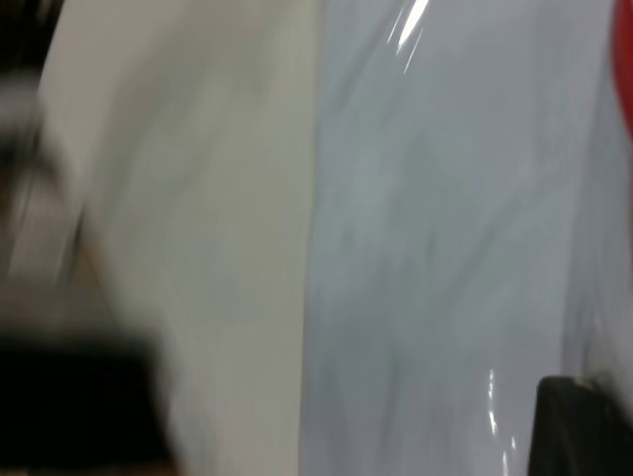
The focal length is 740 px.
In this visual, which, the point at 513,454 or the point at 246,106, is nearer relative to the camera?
the point at 513,454

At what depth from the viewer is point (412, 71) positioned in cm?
25.0

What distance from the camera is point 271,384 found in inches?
11.73

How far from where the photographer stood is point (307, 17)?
0.315 meters

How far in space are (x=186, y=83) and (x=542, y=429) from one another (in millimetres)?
337

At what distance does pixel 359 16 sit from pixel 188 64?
0.155 m

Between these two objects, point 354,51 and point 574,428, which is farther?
point 354,51

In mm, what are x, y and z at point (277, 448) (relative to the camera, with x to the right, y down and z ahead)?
(-15, 82, 289)

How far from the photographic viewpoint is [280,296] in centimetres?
30.3

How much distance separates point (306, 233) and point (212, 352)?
84mm

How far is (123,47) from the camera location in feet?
1.665

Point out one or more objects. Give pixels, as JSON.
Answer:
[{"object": "bag", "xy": [450, 241]}]

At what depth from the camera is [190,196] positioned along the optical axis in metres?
0.386

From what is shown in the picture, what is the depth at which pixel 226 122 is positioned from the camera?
36.5 cm

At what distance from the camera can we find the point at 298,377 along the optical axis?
28.3 centimetres

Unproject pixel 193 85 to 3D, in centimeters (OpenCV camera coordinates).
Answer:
(-6.7, -8.3, 40.2)

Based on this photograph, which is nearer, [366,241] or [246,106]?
[366,241]

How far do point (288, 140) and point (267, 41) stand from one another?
0.185ft
